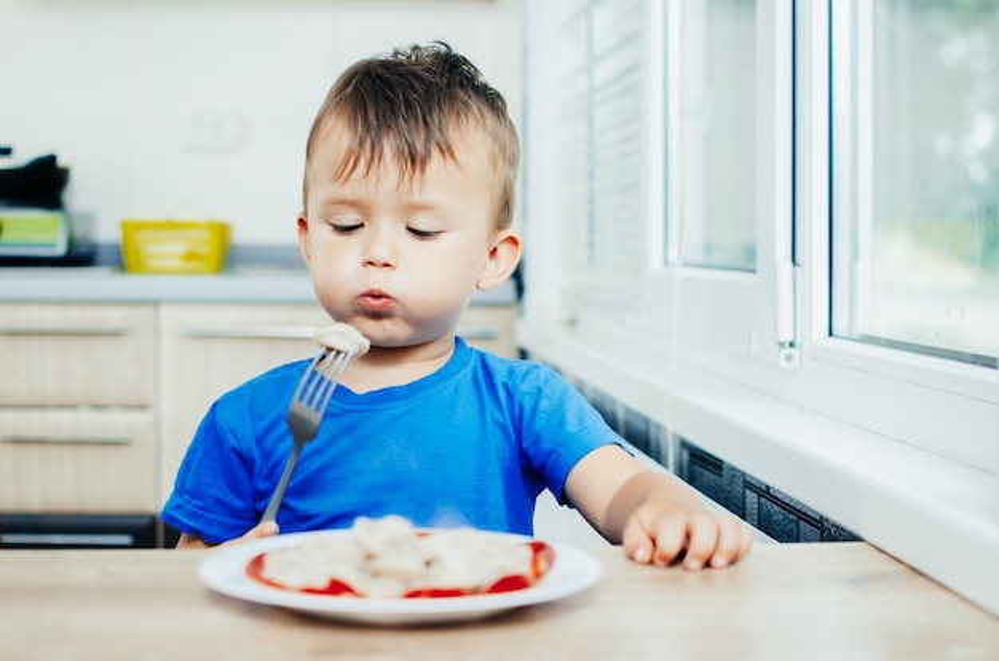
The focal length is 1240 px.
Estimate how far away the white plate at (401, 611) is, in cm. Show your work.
Opposite edges: (199, 563), (592, 586)
Actual size ≈ 20.5 cm
Size in pixels = √((592 − 199)² + (586 − 563)²) = 394 px
Depth = focal length × actual size / size in pixels = 1240 × 20.5 / 394 = 64.5 cm
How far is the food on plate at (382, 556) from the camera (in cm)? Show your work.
Opposite edges: (250, 560), (555, 560)
Actual size ≈ 16.9 cm
Size in pixels = 555 − 250 = 305 px
Depth = focal length × actual size / size in pixels = 1240 × 16.9 / 305 = 68.7 cm
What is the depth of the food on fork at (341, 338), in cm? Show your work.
Opposite edges: (316, 331), (370, 347)
Actual size ≈ 4.3 cm
Size in pixels = √((370 − 316)² + (347 − 331)²) = 56 px
Depth = focal length × actual size / size in pixels = 1240 × 4.3 / 56 = 95.2 cm
